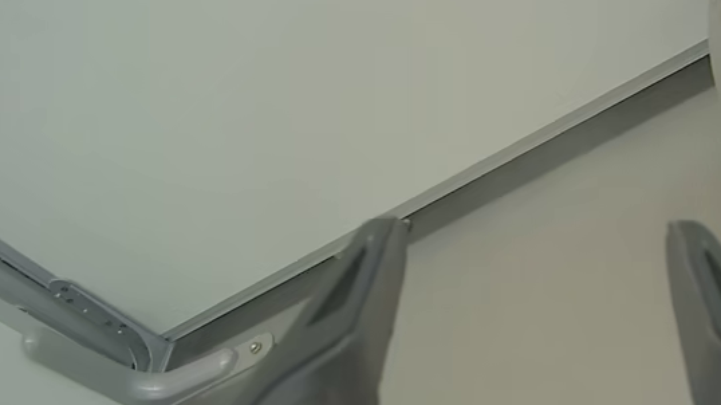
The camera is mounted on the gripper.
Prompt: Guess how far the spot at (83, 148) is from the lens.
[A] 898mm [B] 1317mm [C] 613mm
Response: A

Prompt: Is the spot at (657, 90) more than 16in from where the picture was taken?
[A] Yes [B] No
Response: A

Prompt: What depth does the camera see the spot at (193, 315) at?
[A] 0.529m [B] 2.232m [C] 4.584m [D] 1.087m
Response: D

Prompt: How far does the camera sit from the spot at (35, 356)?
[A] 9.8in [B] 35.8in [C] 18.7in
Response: B

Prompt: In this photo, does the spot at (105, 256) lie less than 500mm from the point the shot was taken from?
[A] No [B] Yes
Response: A

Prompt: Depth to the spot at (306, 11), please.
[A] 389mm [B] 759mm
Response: B

